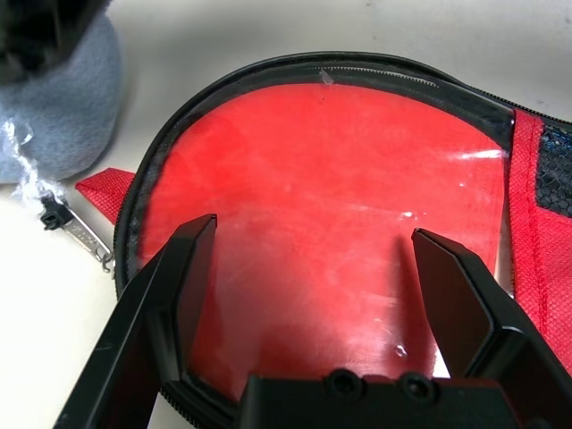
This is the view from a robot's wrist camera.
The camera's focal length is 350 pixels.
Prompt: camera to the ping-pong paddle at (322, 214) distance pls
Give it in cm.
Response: Roughly 14.7cm from the viewpoint.

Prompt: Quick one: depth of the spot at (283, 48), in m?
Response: 0.211m.

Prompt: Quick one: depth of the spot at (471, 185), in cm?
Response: Somewhere near 15.1cm.

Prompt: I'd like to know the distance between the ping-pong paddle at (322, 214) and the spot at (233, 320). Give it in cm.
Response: About 5.5cm, straight-line.

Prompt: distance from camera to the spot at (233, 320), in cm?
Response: Close to 13.6cm.

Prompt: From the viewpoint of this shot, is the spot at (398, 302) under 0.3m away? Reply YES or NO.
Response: YES

